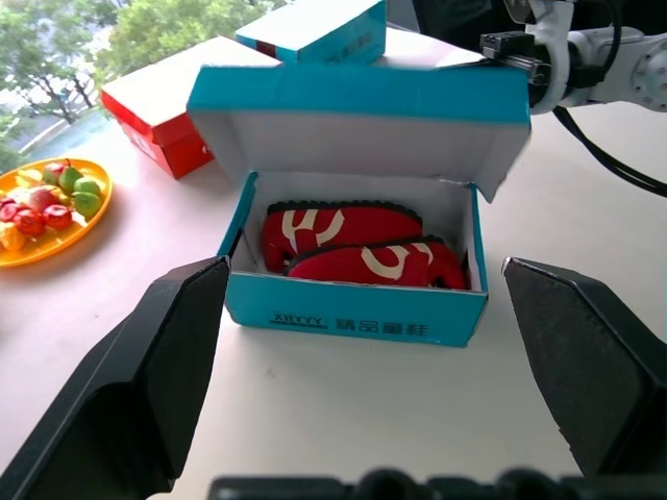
(1) distance from camera to the spot at pixel (x=379, y=15)?
Solution: 66.1 centimetres, roughly.
(2) does the spot at pixel (x=88, y=263) sit closer to the lens than the spot at pixel (x=103, y=98) does
True or false?
Solution: True
(3) Estimate the camera's range to the spot at pixel (x=248, y=182).
Solution: I'd estimate 40.0 centimetres.
(4) Of the spot at pixel (x=285, y=39) and the spot at pixel (x=45, y=214), which has the smaller depth?
Solution: The spot at pixel (x=45, y=214) is closer.
(5) Find the distance between the spot at pixel (x=263, y=226) and the camera.
Solution: Close to 41.9 centimetres.
(6) Now find how far the spot at pixel (x=285, y=39) is from the spot at pixel (x=103, y=98).
Solution: They're about 26.8 centimetres apart.
(7) how far the spot at pixel (x=379, y=15) from the spot at pixel (x=263, y=226)
Solution: That's roughly 45.8 centimetres.
